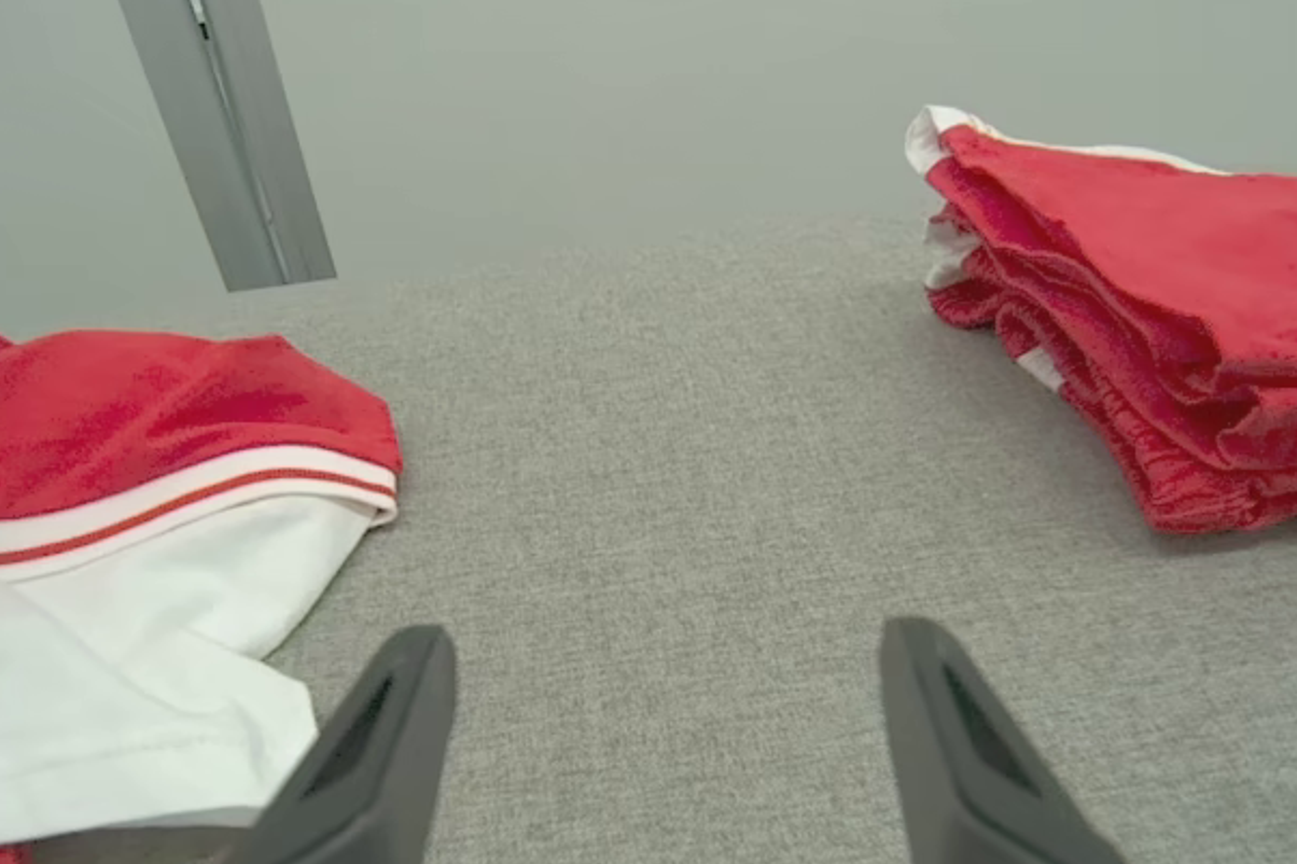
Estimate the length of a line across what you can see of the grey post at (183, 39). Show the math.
Real span ≈ 7.7 cm
Opposite edges: (139, 53), (261, 17)
Apparent span = √((261 − 139)² + (53 − 17)²) = 127 px
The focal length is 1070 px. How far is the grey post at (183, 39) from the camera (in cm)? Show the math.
Depth = focal length × real span ÷ apparent span = 1070 × 7.7 ÷ 127 = 64.9 cm
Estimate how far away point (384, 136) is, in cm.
66.8
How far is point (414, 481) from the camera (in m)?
0.280
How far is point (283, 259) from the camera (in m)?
0.711
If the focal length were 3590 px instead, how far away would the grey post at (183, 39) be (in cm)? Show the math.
Depth = focal length × real span ÷ apparent span = 3590 × 7.7 ÷ 127 = 217.7 cm
